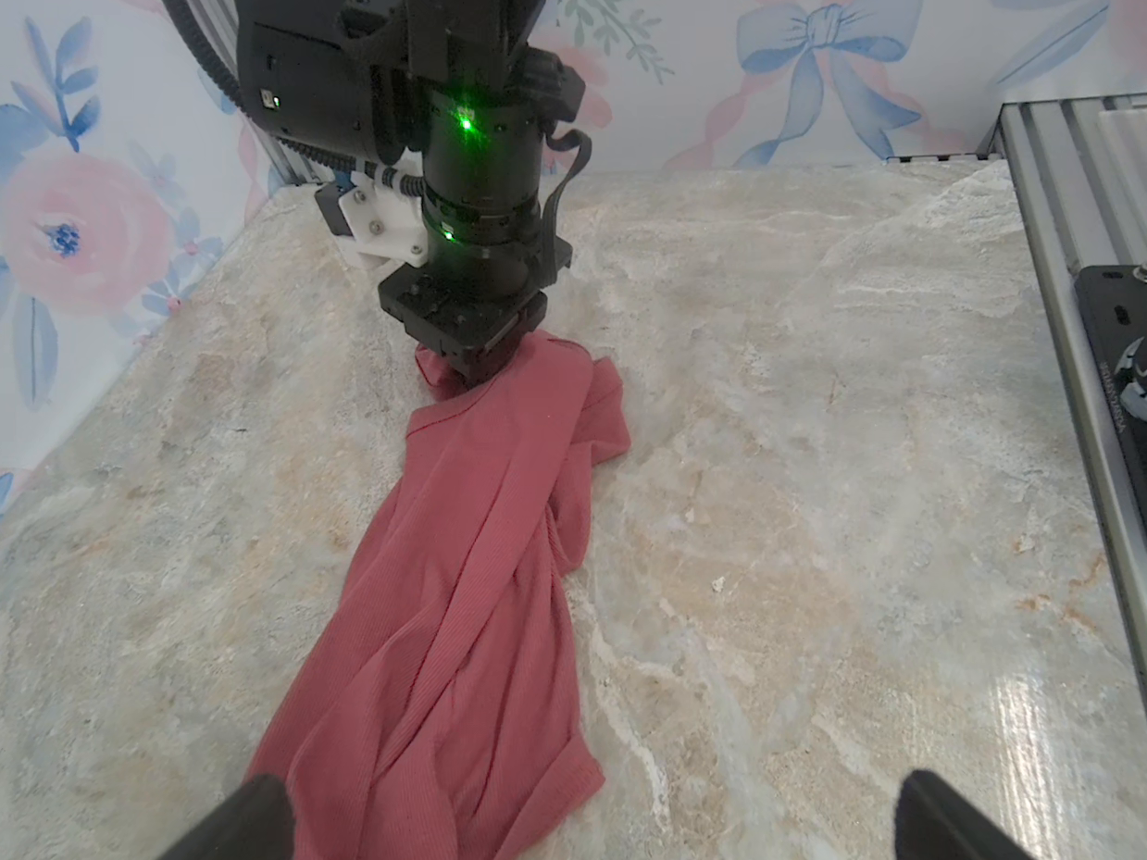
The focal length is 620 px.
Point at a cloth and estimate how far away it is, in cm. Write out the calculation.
Pixel: (425, 748)
Edge pixels: (327, 628), (580, 732)
Size in pixels = sqrt((580 - 327)^2 + (732 - 628)^2) = 274 px
Real size: about 13.5 cm
Depth = focal length * real size / size in pixels = 620 * 13.5 / 274 = 30.5 cm
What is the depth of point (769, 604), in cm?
32.1
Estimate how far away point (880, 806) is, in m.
0.261
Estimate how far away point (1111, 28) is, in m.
0.476
